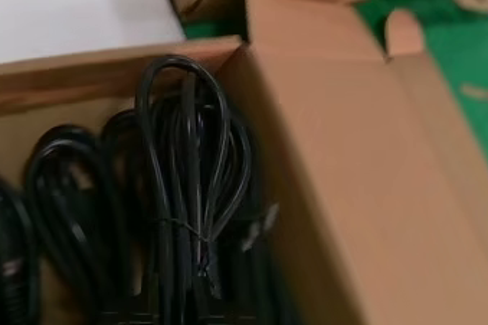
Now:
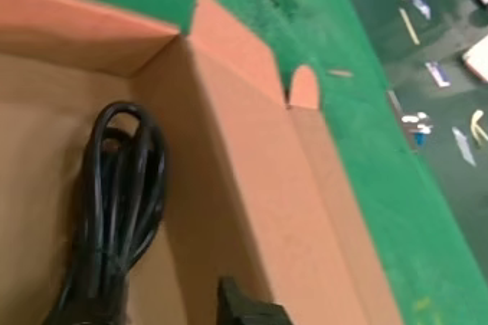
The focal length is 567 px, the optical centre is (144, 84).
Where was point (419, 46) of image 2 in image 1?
out of view
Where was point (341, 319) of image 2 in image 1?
out of view
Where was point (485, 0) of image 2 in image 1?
out of view
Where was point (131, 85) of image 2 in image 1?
out of view
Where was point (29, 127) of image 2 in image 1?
out of view
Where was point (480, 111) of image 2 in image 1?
out of view
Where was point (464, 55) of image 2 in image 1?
out of view
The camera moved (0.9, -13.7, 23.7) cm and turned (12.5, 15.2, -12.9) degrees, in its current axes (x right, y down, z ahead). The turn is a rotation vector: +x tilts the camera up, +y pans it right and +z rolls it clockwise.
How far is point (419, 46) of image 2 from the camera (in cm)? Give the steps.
In image 1: out of view, so can't triangulate
Estimated depth ≈ 324.1 cm
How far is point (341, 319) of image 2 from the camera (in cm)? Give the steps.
In image 1: out of view, so can't triangulate
Estimated depth ≈ 34.9 cm
